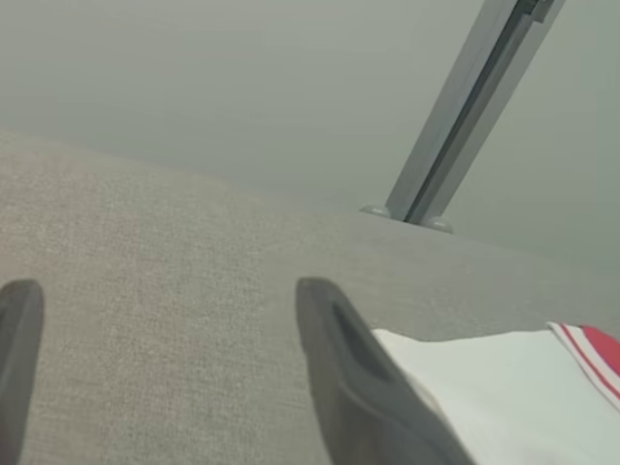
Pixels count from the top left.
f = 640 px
Camera distance of the grey metal post at (518, 18)? 64.4 centimetres
Which one is deeper in the image, the spot at (260, 463) or the spot at (272, 74)? the spot at (272, 74)
In the actual world, the spot at (546, 280) is how far from the grey metal post at (518, 18)? 32.7 centimetres
What's the straight distance from the spot at (588, 288) over to the spot at (561, 446)? 22.1 centimetres
Please estimate how far the spot at (216, 264) lies from the spot at (606, 93). 52.9 centimetres
Which is the closer of the two, the spot at (546, 280) or the spot at (216, 264)? the spot at (216, 264)
how far away is the spot at (260, 463) from the spot at (272, 74) 48.4 centimetres
Hey, which is nearer the camera, the spot at (561, 446) or the spot at (588, 288)? the spot at (561, 446)
